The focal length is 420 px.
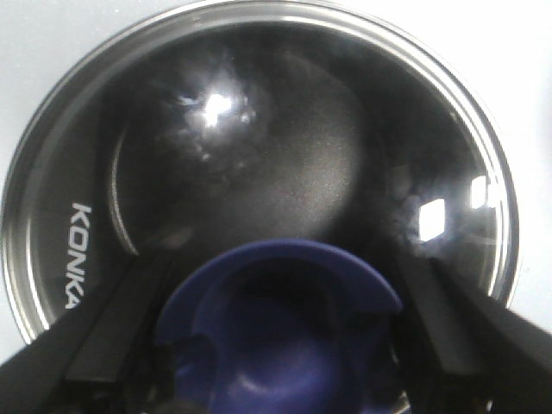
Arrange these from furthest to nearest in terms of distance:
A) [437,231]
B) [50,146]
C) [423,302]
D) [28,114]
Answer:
[28,114]
[437,231]
[50,146]
[423,302]

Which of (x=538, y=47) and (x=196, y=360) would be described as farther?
(x=538, y=47)

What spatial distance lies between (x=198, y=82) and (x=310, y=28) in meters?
0.051

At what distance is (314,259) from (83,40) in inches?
6.16

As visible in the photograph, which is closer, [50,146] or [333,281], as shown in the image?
[333,281]

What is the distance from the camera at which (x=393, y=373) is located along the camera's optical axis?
3.79 inches

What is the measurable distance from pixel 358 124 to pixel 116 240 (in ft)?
0.396

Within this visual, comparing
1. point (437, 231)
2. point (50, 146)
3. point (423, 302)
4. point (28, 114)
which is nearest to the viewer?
point (423, 302)

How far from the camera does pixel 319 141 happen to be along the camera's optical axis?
19.9cm

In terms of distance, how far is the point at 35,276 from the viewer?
0.500 feet

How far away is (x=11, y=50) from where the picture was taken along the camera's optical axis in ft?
0.628

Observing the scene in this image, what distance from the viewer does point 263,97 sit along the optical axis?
0.612 feet

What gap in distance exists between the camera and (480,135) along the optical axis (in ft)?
0.539

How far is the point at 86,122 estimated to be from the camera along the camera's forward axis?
16.5 centimetres

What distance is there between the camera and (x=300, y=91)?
7.40 inches

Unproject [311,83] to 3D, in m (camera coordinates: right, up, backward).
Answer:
(0.015, 0.046, -0.187)

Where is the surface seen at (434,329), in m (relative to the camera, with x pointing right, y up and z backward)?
(0.031, -0.028, -0.085)

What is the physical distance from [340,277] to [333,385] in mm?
26

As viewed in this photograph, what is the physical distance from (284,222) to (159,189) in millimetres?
61

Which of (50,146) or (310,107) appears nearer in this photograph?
(50,146)

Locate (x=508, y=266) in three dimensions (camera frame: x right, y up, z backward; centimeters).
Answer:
(9.1, -3.1, -16.7)

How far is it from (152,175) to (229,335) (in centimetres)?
10.7

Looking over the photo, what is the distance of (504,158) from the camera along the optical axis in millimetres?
164
